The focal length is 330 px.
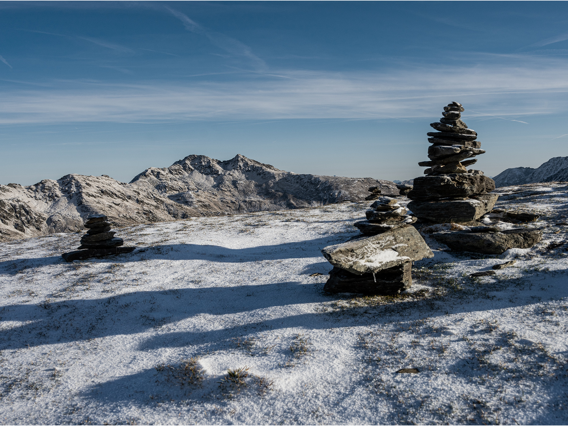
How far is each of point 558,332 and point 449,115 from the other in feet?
48.6

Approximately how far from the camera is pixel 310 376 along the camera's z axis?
9183 mm

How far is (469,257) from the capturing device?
57.1 feet

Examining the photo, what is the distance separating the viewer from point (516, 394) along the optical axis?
810 cm

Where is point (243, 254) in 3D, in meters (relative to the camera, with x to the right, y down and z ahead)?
(-2.73, 2.73, 21.51)

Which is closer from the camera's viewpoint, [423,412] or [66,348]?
[423,412]

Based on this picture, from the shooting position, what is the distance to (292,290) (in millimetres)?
15133

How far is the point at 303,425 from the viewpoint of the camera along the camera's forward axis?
7.60 meters

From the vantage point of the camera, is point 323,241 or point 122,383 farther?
point 323,241

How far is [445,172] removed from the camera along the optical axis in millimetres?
21744

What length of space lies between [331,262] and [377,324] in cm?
280

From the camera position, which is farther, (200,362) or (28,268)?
(28,268)

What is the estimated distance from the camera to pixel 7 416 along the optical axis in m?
7.93

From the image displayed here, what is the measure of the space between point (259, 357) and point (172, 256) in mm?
12318

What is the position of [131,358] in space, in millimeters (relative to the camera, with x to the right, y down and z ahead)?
(-4917, 4708, 10304)

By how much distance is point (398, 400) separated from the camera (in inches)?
321

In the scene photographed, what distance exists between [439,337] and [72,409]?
10.7m

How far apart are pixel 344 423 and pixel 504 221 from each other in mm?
19540

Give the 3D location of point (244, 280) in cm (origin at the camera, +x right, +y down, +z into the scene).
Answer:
(-205, 346, 1675)

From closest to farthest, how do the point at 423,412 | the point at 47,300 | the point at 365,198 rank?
1. the point at 423,412
2. the point at 47,300
3. the point at 365,198

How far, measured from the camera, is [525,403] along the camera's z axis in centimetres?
781

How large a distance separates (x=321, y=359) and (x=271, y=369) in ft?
5.11

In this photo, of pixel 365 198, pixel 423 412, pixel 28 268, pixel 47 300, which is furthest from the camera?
pixel 365 198
